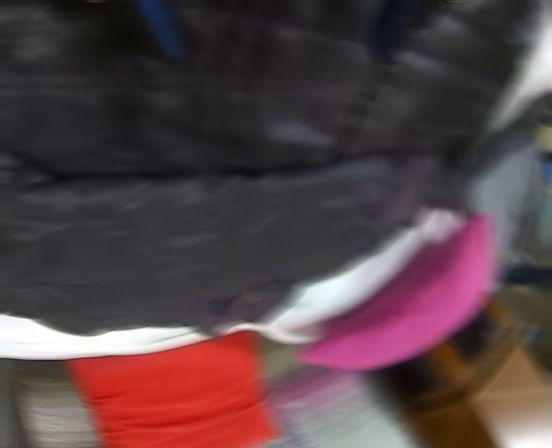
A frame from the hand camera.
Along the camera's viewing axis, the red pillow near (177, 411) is 60.1 cm out.
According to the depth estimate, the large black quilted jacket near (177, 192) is 19.5 cm from the camera.
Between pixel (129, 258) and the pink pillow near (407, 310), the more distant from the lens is the pink pillow near (407, 310).
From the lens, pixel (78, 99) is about 12.3 cm away.
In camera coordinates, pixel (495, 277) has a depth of 74.2 cm.
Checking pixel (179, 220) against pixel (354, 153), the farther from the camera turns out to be pixel (354, 153).
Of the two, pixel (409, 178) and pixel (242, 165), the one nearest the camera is pixel (242, 165).
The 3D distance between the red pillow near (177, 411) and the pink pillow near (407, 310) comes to 50.3 cm.
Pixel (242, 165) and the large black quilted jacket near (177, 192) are 4.5 cm apart.
